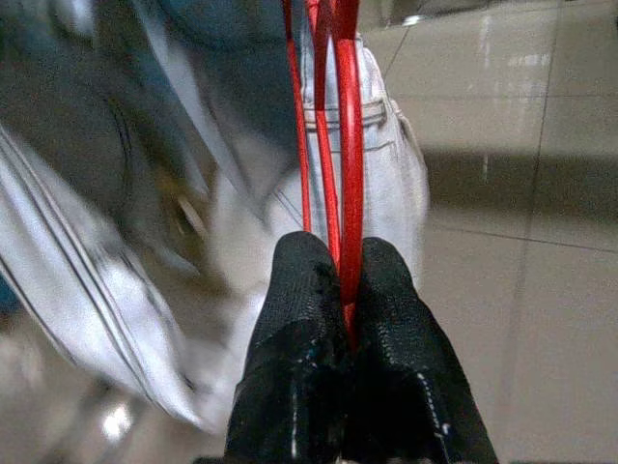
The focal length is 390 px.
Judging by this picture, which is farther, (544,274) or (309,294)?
(544,274)

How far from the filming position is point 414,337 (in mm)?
61

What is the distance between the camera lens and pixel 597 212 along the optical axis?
87.5 centimetres

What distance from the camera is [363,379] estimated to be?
64 millimetres

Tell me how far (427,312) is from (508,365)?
0.80m

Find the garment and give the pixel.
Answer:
(136, 221)

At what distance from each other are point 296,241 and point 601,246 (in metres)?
0.99

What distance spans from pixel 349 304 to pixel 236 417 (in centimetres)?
2.9

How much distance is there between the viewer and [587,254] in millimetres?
831

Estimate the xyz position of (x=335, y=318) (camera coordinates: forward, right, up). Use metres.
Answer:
(0.065, 0.005, -0.015)

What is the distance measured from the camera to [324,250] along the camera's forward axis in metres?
0.08

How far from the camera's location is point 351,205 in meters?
0.07

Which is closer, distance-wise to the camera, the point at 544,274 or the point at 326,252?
the point at 326,252

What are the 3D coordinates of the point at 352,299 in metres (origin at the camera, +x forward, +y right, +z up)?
(0.075, 0.009, -0.014)

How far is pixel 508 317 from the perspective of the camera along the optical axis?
31.30 inches

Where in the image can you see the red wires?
[341, 145]

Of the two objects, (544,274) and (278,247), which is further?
(544,274)

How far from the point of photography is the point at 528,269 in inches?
33.21
